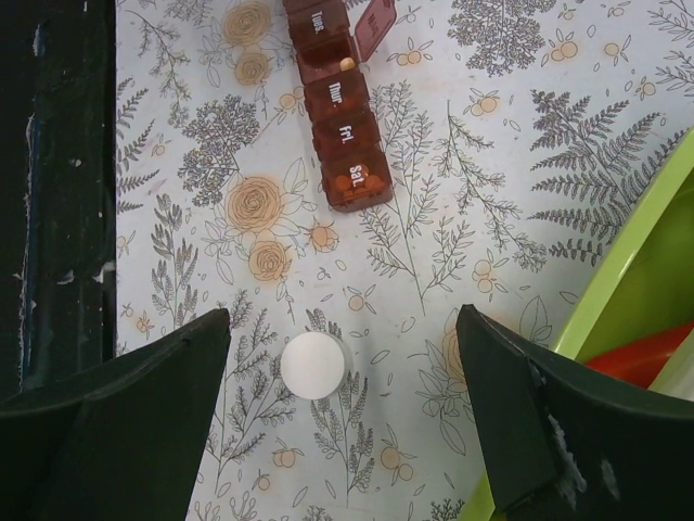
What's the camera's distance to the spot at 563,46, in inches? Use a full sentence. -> The spot at 563,46 sits 10.4in from the camera.
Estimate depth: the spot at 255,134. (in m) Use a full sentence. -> The spot at 255,134 sits 0.298m from the camera.
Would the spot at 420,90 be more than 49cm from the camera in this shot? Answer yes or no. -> No.
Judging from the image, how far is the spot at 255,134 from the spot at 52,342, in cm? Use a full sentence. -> The distance separating the spot at 255,134 and the spot at 52,342 is roughly 20.7cm.
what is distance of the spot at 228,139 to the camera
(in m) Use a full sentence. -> The camera sees the spot at 228,139 at a depth of 0.302m.
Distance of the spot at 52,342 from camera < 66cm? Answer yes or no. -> Yes.
